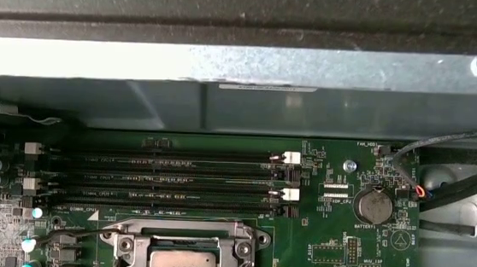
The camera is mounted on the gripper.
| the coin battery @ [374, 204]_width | 2.3 centimeters. |
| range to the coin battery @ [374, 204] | 20.0 centimeters. |
